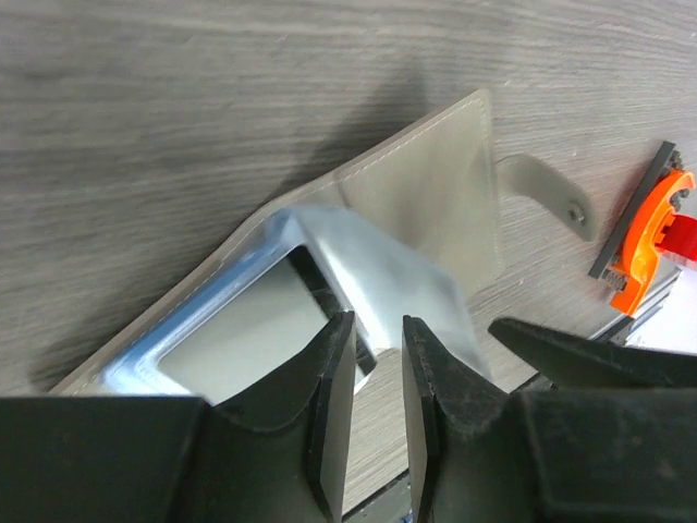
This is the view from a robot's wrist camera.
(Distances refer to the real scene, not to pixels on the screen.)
d(pixel (286,254), pixel (349,138)) ... 0.044 m
camera range to pixel (349,138) ... 0.155 m
pixel (599,154) compared to pixel (325,167), nearer ... Pixel (325,167)
pixel (541,323) depth value ... 0.371 m
estimated depth of pixel (286,254) ... 0.144 m
pixel (215,335) distance from lens ... 0.146 m
camera range to pixel (20,25) ... 0.092 m
